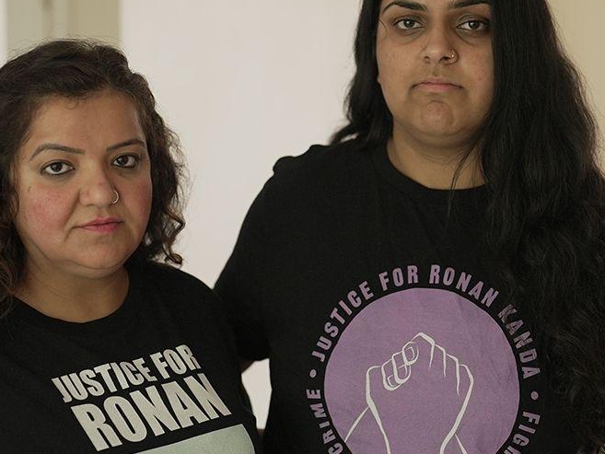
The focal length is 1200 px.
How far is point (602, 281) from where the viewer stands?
59.8 inches

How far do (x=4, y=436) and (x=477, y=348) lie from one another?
60 centimetres

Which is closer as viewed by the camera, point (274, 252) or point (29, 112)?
point (29, 112)

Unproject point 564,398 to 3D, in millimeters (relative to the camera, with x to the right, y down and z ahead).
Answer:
(333, 217, 1533)

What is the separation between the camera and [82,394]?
4.58ft

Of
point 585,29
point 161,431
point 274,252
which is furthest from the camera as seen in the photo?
point 585,29

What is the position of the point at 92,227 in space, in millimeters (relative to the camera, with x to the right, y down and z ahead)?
(-247, 1, 1406)

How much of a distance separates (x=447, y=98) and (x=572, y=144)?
0.58ft

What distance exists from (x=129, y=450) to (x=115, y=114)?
0.40m

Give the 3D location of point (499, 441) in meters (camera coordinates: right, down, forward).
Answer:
(0.25, 0.27, 1.53)

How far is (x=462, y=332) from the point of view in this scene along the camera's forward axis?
1550mm

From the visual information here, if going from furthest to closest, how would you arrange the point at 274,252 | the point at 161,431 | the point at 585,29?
the point at 585,29
the point at 274,252
the point at 161,431

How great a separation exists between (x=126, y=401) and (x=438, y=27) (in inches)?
24.2

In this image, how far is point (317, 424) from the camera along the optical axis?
1.58 meters

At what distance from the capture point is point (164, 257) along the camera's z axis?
1691mm

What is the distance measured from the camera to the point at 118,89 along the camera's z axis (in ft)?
4.78

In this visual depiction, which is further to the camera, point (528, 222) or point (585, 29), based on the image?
point (585, 29)

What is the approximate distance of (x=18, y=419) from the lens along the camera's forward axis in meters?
1.35

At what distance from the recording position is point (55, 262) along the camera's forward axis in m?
1.45

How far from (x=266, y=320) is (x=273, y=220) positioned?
142 mm

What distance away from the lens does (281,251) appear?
5.47ft

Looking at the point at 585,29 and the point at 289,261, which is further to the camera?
the point at 585,29

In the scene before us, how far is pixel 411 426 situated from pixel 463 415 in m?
0.07
